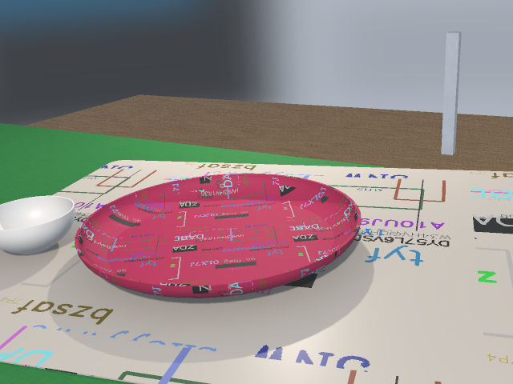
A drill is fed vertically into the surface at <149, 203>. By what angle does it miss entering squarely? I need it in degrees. 39°
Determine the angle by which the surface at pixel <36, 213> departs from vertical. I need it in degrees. 28°
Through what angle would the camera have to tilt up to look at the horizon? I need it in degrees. 20°
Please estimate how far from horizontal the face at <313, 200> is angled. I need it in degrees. 35°
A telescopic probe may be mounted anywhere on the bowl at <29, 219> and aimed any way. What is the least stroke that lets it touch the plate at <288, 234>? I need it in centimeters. 1.4 cm
